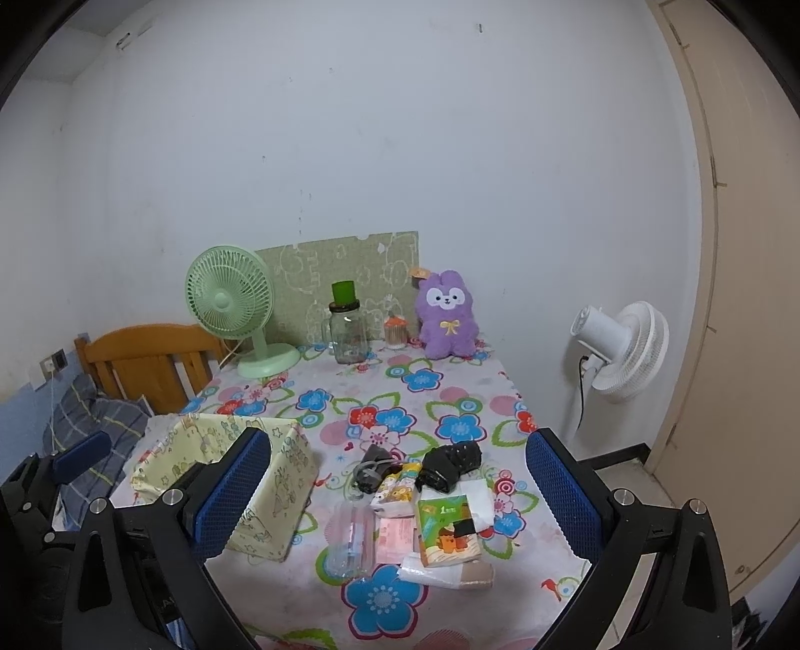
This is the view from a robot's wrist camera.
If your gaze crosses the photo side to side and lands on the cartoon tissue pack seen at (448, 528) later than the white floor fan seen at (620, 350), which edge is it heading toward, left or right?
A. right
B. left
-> B
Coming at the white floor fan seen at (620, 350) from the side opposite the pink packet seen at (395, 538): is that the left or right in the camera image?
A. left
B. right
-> B
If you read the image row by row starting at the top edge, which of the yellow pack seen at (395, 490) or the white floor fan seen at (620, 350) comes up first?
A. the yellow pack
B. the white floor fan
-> B
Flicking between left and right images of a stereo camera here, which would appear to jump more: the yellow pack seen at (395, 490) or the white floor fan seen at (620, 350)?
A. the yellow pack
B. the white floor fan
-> A
